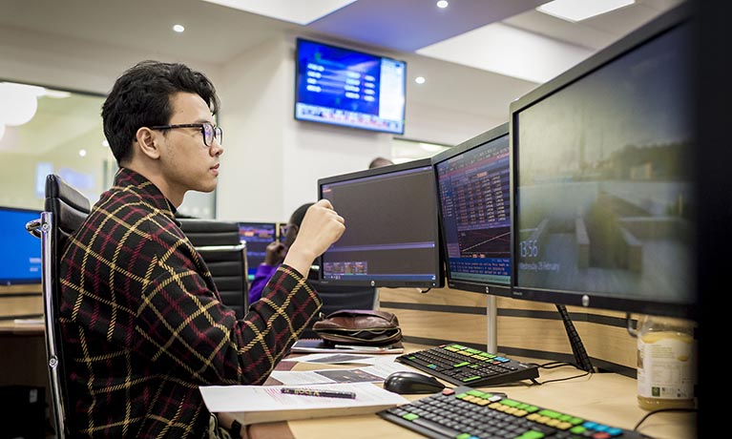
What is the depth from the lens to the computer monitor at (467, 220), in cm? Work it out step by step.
Opposite edges: (501, 123), (504, 296)
Actual size parallel to the image plane ≈ 38.5 cm
Size in the image = √((504 - 501)² + (296 - 123)²) = 173 px
Focal length ≈ 660 px
Distance from the camera = focal length × actual size / size in the image = 660 × 38.5 / 173 = 146.9 cm
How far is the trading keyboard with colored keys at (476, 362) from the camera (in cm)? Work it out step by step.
Opposite edges: (397, 358), (538, 376)
Actual size parallel to the image plane ≈ 26.8 cm
Size in the image = √((538 - 397)² + (376 - 358)²) = 142 px
Distance from the camera = focal length × actual size / size in the image = 660 × 26.8 / 142 = 124.6 cm
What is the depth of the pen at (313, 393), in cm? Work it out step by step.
Opposite edges: (280, 390), (356, 396)
Actual size parallel to the image plane ≈ 11.9 cm
Size in the image = √((356 - 280)² + (396 - 390)²) = 76 px
Distance from the camera = focal length × actual size / size in the image = 660 × 11.9 / 76 = 103.3 cm
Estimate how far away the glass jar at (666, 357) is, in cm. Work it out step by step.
Opposite edges: (664, 317), (663, 409)
Actual size parallel to the image plane ≈ 13.3 cm
Size in the image = √((664 - 663)² + (409 - 317)²) = 92 px
Distance from the camera = focal length × actual size / size in the image = 660 × 13.3 / 92 = 95.4 cm
